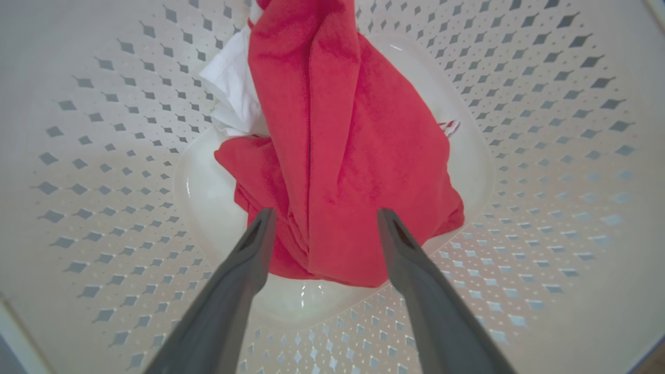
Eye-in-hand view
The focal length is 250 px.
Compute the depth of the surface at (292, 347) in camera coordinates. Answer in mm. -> 188
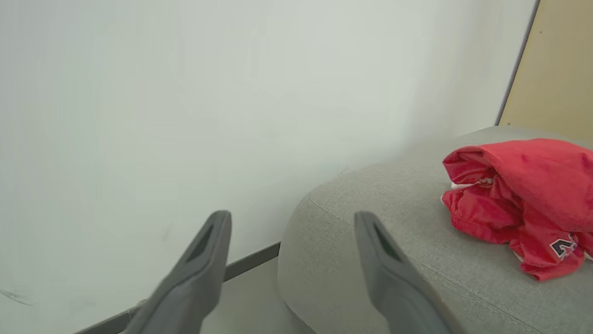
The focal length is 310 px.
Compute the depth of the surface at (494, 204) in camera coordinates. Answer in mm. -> 384
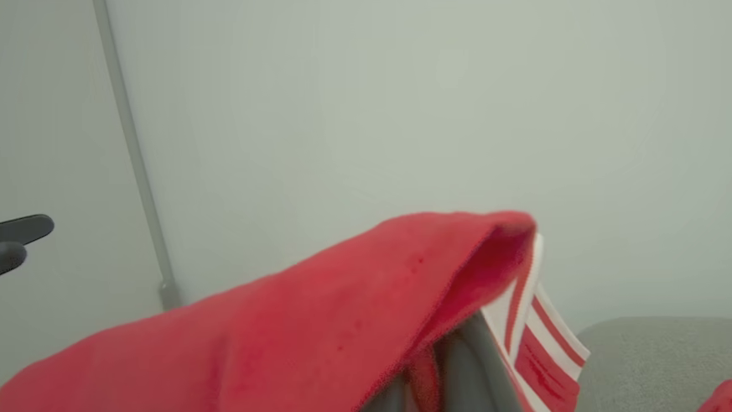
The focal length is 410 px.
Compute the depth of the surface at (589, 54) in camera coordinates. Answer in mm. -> 658
